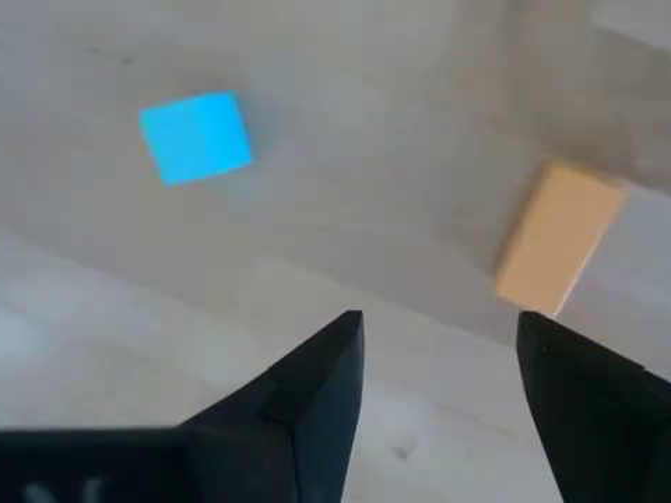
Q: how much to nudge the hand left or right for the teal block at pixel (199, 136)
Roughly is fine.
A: 9 cm to the left
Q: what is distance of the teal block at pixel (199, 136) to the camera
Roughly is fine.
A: 18 cm
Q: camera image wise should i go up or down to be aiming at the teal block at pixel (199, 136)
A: up
